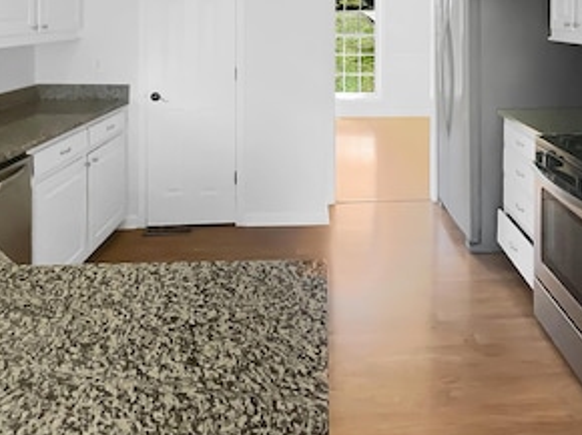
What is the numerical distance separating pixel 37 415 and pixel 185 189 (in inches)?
181

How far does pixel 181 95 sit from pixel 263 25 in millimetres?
754

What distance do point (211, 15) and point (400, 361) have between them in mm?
2998

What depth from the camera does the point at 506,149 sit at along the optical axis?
4.54m

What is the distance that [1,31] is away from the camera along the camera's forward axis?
4061 mm

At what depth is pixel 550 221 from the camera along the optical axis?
3323 mm

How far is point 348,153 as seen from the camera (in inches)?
335

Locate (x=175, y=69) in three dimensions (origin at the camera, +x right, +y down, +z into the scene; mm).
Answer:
(-795, -1039, 5460)

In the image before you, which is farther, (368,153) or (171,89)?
(368,153)

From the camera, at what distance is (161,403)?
1096mm

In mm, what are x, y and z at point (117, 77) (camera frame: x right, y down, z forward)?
(-1188, -979, 5464)

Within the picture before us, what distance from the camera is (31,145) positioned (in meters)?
3.70

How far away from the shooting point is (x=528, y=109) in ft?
15.4

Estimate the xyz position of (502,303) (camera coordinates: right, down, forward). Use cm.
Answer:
(109, 44, 404)

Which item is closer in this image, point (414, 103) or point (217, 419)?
point (217, 419)

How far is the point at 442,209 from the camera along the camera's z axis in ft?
19.6

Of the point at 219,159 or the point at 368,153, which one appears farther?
the point at 368,153

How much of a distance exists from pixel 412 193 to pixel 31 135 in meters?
3.48

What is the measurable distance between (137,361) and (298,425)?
0.31m

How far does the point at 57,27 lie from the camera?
4.90 meters

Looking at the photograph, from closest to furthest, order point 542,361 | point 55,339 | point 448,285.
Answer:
point 55,339 → point 542,361 → point 448,285

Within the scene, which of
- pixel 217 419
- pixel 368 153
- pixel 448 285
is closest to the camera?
pixel 217 419

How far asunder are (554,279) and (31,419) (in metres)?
2.71
